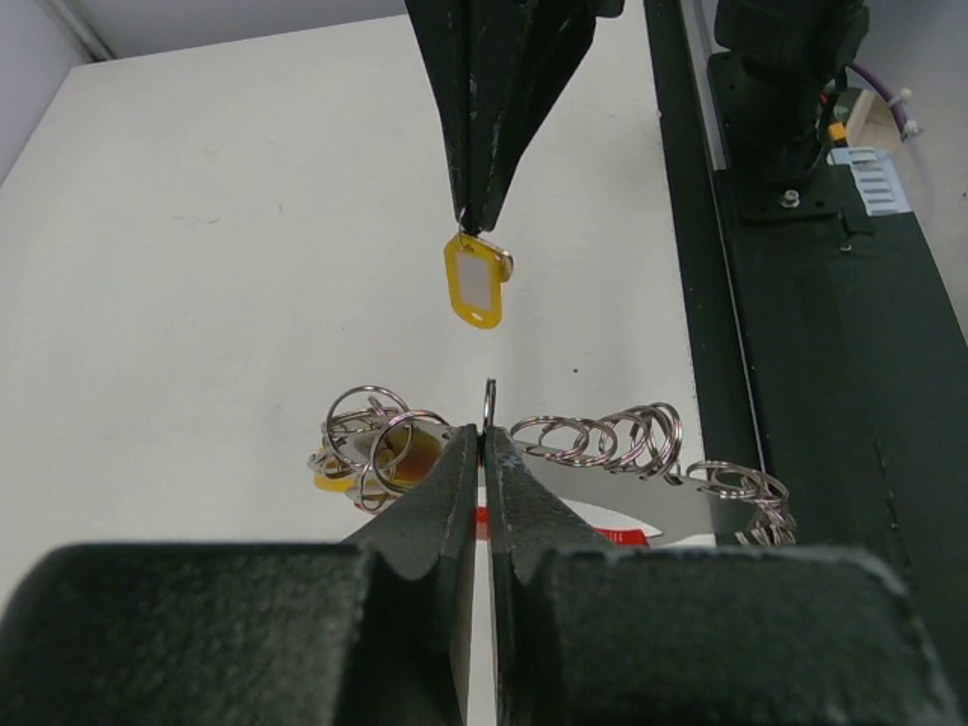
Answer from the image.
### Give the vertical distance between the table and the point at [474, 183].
about 22.6 cm

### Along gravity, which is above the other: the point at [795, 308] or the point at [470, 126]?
the point at [470, 126]

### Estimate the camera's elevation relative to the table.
about 36.3 cm

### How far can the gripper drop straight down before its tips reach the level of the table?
about 22.7 cm

